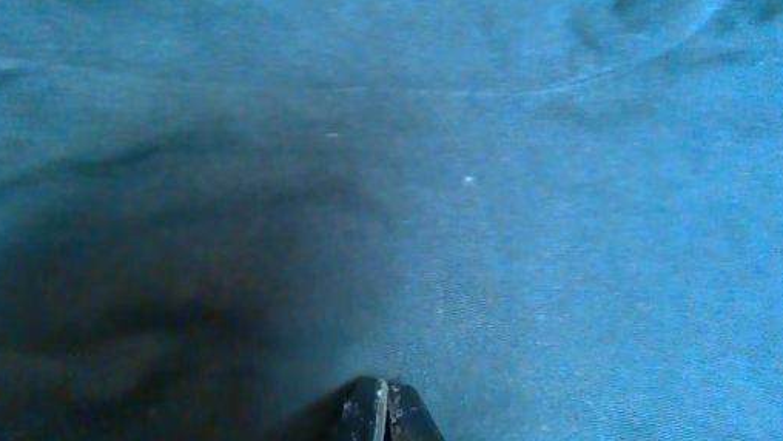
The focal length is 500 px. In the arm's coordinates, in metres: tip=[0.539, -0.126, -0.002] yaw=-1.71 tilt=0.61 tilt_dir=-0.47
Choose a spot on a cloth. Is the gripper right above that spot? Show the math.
Cloth: pixel (481, 173)
Spot straight below the gripper: (382, 403)
Offset right in the image ≈ 0.022 m
Offset up in the image ≈ 0.047 m
Image right, in the arm's axes = (cos(yaw), sin(yaw)) = (cos(-1.71), sin(-1.71)) = (-0.139, -0.990)
Image up, in the arm's axes = (-sin(yaw), cos(yaw)) = (0.990, -0.139)
Move = offset right × image right + offset up × image up = 0.022 × (-0.139, -0.990) + 0.047 × (0.990, -0.139) = (0.043, -0.028) m
Target = tip + move = (0.539, -0.126) + (0.043, -0.028) = (0.582, -0.154) m
Distance to move = √(0.043² + (-0.028)²) = 0.051 m
Lined up (within 0.02 m)? 0.051 ≥ 0.02, so no
